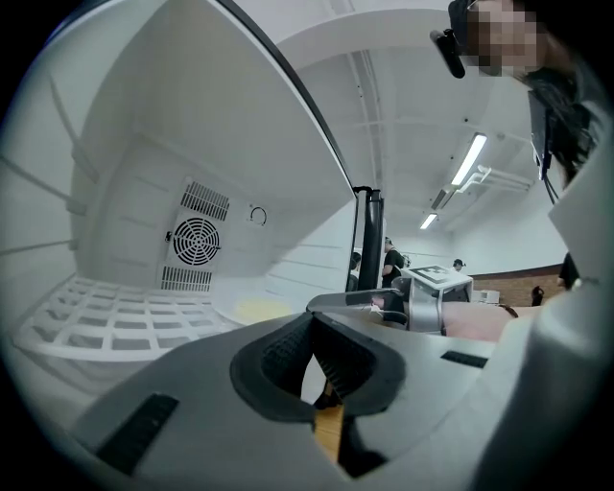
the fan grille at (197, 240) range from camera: 20.9 cm
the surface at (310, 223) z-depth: 30.9 cm
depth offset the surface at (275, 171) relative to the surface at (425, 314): 12.1 cm
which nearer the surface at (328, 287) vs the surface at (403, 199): the surface at (328, 287)
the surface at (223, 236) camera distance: 25.4 cm
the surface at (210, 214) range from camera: 23.0 cm
